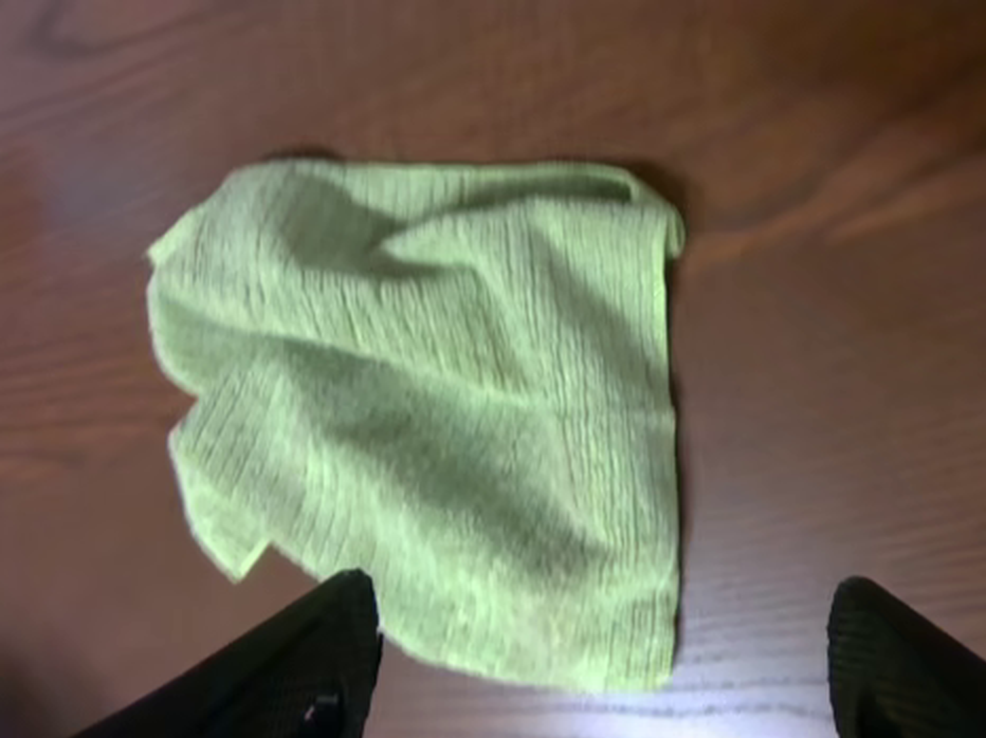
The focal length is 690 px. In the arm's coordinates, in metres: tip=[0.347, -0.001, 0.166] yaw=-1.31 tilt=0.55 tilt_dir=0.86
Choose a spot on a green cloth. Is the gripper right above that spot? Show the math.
Green cloth: pixel (409, 309)
Going straight down, the gripper lands at: (752, 476)
Error right in the picture ≈ -0.130 m
Error up in the picture ≈ 0.064 m
Picture right, in the arm's axes = (cos(yaw), sin(yaw)) = (cos(-1.31), sin(-1.31)) = (0.258, -0.966)
Picture up, in the arm's axes = (-sin(yaw), cos(yaw)) = (0.966, 0.258)
Move = error right × picture right + error up × picture up = -0.130 × (0.258, -0.966) + 0.064 × (0.966, 0.258) = (0.028, 0.142) m
Target = tip + move = (0.347, -0.001) + (0.028, 0.142) = (0.375, 0.141) m
Distance to move = √(0.028² + 0.142²) = 0.145 m
Lined up (within 0.02 m)? 0.145 ≥ 0.02, so no
